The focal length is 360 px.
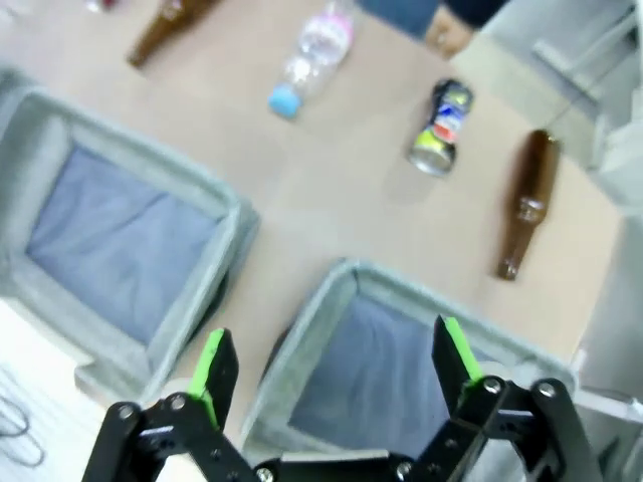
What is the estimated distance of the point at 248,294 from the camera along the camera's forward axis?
1.192ft

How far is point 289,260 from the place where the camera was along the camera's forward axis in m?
0.373

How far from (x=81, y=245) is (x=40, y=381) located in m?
0.266

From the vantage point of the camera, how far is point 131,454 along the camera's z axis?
75 millimetres

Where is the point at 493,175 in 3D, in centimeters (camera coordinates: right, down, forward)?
(20.6, -9.0, 41.2)

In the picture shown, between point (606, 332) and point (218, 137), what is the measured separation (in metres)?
1.851

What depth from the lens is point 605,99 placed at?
52.51 inches

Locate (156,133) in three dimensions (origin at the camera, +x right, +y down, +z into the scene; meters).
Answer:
(-0.189, -0.127, 0.360)

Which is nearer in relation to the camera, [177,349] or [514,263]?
[177,349]

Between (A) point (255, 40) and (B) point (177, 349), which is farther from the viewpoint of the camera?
(A) point (255, 40)

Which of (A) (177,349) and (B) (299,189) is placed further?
(B) (299,189)

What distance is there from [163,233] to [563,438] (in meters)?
0.363

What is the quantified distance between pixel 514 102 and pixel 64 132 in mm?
1527

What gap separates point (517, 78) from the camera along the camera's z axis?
1329mm

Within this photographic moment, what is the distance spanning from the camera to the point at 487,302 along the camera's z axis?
0.391 m

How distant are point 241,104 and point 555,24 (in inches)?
63.50

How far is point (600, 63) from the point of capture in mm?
1211

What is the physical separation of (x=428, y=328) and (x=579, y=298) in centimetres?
23.2

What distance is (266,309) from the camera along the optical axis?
36.5 cm

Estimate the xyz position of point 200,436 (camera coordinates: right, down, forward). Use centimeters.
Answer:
(-3.2, 4.8, 8.1)

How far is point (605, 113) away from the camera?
53.28 inches
